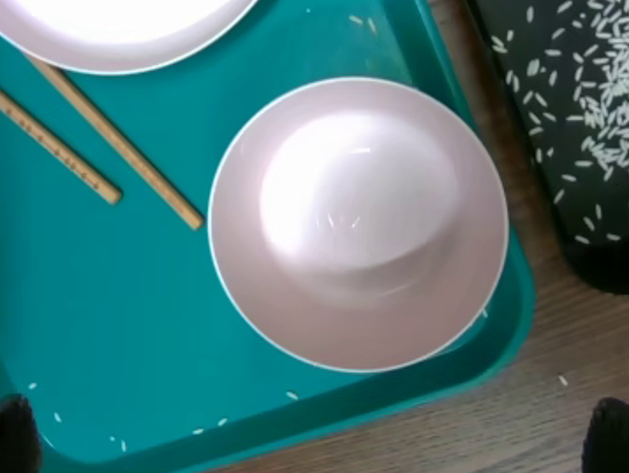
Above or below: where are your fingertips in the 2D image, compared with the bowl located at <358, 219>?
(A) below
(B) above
A
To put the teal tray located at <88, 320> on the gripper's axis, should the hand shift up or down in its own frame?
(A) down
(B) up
A
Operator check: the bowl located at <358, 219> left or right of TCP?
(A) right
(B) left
A
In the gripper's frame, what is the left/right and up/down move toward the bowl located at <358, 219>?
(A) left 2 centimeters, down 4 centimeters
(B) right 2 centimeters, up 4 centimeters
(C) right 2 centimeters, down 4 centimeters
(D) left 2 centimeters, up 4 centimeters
C
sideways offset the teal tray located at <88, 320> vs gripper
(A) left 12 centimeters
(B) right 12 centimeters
A
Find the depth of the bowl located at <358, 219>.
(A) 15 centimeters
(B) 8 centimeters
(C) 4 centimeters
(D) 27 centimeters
D
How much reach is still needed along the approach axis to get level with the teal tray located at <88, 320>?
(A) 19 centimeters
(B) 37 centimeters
A
